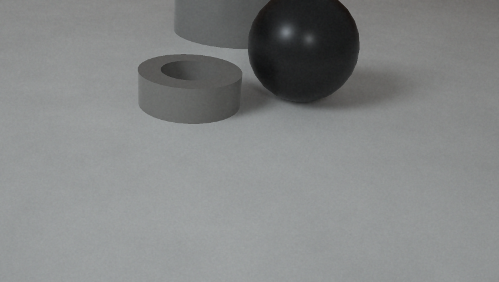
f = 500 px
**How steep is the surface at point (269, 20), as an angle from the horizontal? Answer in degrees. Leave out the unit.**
60

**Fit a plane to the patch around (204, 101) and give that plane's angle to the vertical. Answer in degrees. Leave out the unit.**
0

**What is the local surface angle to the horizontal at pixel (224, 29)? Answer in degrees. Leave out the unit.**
90

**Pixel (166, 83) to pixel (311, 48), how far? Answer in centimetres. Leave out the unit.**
7.5

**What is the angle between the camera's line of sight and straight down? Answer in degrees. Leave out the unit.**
63

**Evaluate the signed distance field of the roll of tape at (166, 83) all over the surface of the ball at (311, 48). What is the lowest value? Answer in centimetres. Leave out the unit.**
0.7

